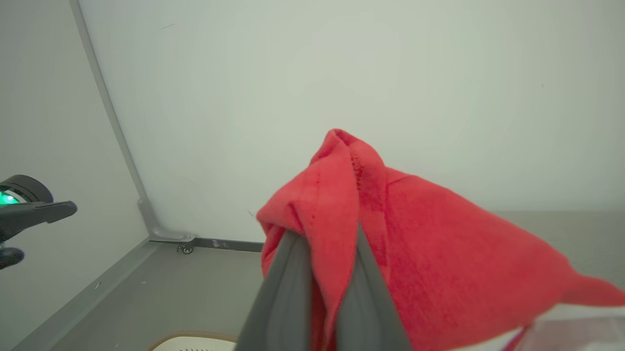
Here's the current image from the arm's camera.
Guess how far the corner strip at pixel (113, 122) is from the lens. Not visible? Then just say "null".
92.1 centimetres
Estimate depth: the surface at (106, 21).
74.5 centimetres
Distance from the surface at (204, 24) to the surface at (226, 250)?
85.1 centimetres
